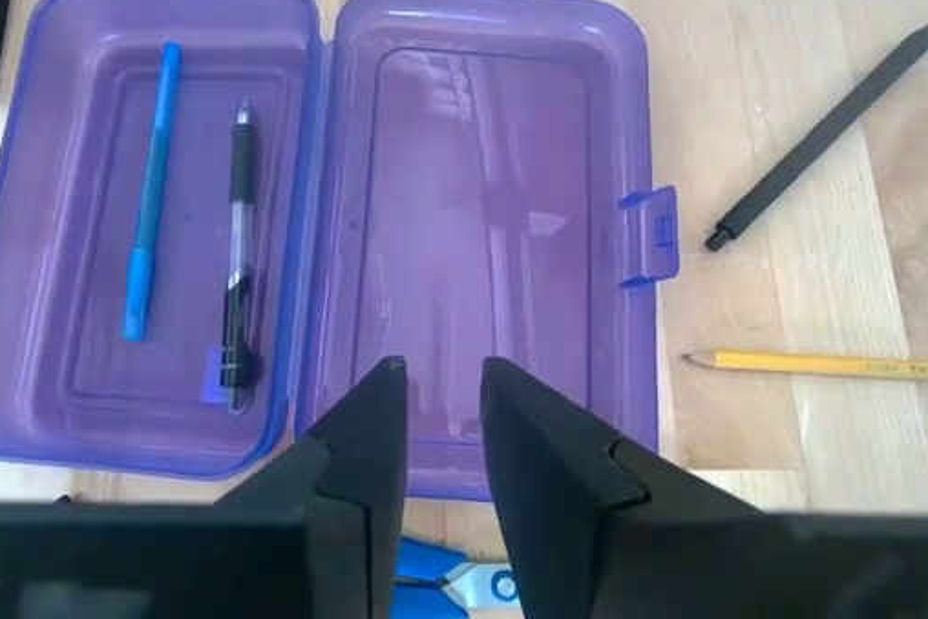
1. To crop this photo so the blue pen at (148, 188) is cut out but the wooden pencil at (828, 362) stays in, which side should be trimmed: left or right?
left
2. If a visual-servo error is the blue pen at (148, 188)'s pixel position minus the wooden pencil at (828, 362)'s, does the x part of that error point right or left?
left
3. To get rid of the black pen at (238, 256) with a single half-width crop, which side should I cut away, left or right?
left
